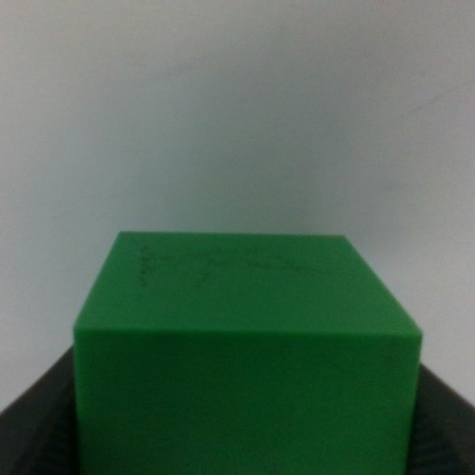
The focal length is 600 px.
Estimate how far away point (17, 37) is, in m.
0.161
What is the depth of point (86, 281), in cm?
17.7
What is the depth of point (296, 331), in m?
0.089
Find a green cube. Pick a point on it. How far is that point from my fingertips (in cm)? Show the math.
Where the fingertips would meet: at (232, 395), depth: about 11.9 cm
Green cube: at (247, 356), depth: about 8.9 cm
Ahead = object depth - fingertip depth = 8.9 - 11.9 = -3.0 cm
Right of the fingertips: about 0.1 cm
Down from the fingertips: about -1.4 cm
Distance = sqrt(ahead^2 + right^2 + down^2) = sqrt((-3.0)^2 + 0.1^2 + (-1.4)^2) = 3.3 cm
